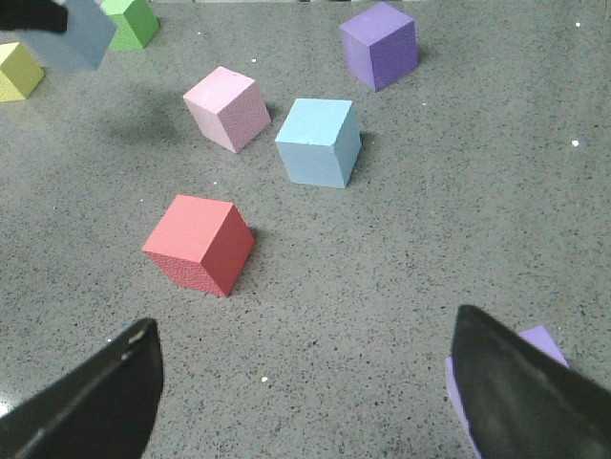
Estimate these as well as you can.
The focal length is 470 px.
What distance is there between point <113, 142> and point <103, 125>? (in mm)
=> The distance is about 47 mm.
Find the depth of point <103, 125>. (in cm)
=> About 63.3 cm from the camera.
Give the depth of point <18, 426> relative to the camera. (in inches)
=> About 2.8 in from the camera.
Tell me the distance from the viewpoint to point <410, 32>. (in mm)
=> 509 mm from the camera.
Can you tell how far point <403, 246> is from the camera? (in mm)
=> The depth is 407 mm.
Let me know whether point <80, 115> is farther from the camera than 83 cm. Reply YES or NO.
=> NO.
